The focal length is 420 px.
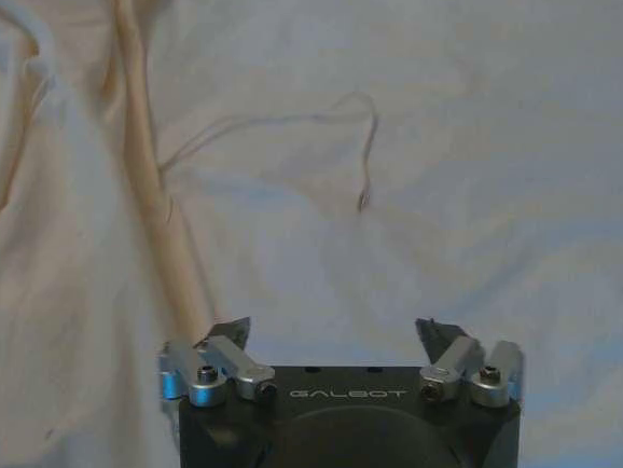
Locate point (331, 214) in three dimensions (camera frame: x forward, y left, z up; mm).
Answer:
(324, -15, 15)

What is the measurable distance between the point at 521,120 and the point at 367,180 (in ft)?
0.48

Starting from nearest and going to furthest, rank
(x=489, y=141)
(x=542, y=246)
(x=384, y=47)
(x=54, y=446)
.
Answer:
(x=54, y=446)
(x=542, y=246)
(x=489, y=141)
(x=384, y=47)

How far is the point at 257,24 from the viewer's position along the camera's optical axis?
41.2 cm

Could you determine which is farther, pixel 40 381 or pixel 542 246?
pixel 542 246

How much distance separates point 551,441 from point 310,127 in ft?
0.92

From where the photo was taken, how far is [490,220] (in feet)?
1.02

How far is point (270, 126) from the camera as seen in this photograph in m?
0.38

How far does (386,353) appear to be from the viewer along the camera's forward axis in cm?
27.9

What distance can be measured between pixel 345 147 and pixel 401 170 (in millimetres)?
50

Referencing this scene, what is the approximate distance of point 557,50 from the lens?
1.319ft

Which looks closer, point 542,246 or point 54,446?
point 54,446

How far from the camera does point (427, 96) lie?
0.37m

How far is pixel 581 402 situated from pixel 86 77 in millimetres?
438

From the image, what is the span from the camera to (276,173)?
1.107 feet

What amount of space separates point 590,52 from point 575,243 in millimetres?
218

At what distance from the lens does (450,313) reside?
284 mm

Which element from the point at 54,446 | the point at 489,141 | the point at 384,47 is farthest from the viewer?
the point at 384,47

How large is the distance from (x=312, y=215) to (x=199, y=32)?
23.9 centimetres

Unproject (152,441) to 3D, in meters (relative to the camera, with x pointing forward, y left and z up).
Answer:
(0.253, 0.095, -0.125)

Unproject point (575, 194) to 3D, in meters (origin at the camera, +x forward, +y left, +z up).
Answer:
(0.324, -0.204, 0.031)

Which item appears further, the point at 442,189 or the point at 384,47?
the point at 384,47

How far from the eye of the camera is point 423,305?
0.947 ft
